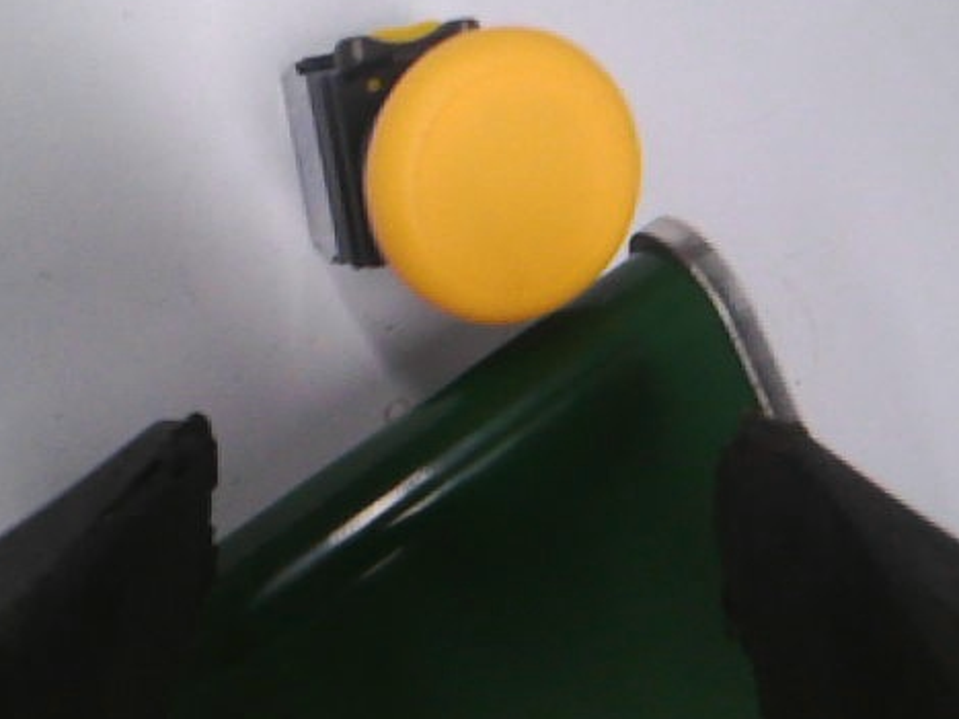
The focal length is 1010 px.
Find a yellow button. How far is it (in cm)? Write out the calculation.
Position in the image: (504, 146)
Endpoints: (503, 29), (503, 321)
Size in the image = 321 - 29 = 292 px
Actual size ≈ 3.9 cm
Distance = focal length * actual size / size in the image = 1010 * 3.9 / 292 = 13.5 cm
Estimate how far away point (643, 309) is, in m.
0.157
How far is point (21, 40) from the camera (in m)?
0.178
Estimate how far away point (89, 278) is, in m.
0.189
